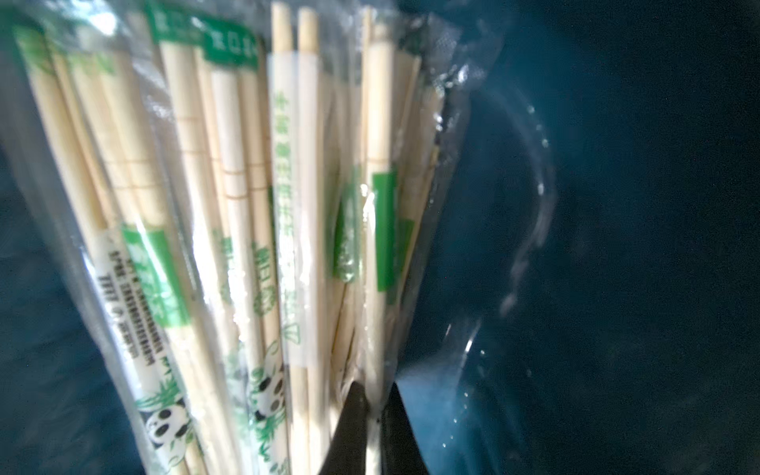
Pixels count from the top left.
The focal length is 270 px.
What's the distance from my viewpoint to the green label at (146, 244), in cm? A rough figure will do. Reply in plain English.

In this image, the depth of the green label at (146, 244) is roughly 6 cm.

